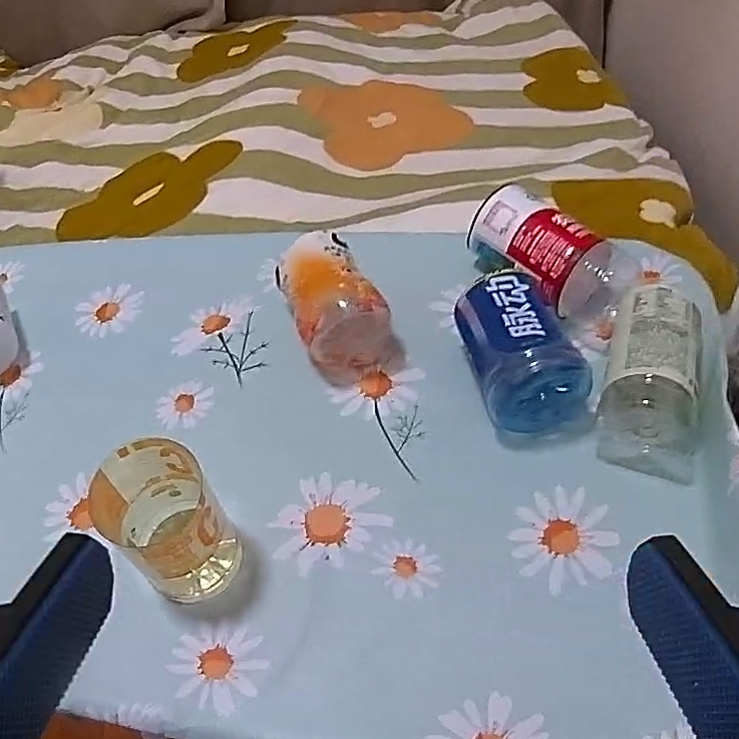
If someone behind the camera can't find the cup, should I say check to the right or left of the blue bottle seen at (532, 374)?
left

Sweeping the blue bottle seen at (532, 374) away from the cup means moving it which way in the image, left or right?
right

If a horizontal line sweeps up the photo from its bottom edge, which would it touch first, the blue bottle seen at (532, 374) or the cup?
the cup

